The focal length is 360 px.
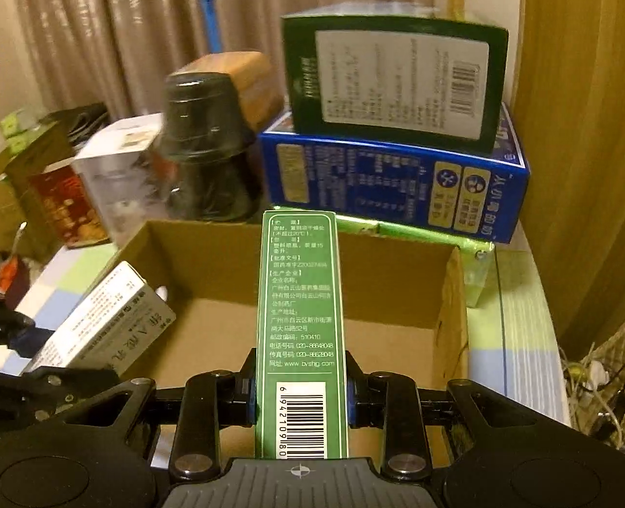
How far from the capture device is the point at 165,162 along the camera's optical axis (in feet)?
1.48

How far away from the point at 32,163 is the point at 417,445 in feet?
4.42

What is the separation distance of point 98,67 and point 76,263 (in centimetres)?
118.8

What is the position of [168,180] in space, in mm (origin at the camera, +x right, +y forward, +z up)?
(-194, 460, 101)

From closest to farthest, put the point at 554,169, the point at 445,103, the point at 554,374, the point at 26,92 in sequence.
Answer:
the point at 445,103
the point at 554,374
the point at 554,169
the point at 26,92

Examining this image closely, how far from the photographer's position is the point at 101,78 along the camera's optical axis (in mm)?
1259

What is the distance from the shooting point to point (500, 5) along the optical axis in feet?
1.39

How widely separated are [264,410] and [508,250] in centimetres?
48.9

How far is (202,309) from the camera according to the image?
17.55 inches

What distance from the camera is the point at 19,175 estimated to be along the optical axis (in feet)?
2.87

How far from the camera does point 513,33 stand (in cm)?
39.9

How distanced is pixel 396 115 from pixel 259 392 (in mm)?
289

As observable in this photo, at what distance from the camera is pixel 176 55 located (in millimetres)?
1226

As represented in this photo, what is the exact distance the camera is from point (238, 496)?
4.7 cm

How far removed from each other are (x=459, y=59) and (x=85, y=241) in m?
0.61

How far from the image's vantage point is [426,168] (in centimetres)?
33.2

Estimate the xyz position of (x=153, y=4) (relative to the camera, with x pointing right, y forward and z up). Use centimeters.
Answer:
(-60.4, 108.4, 98.7)

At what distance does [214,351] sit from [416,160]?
29.9 centimetres

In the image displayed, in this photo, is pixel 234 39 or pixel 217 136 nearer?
pixel 217 136

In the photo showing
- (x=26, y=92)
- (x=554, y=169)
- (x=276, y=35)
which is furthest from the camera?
(x=26, y=92)

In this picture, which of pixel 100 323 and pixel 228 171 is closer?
pixel 100 323

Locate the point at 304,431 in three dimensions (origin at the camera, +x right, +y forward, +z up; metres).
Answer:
(-0.002, 0.097, -0.051)
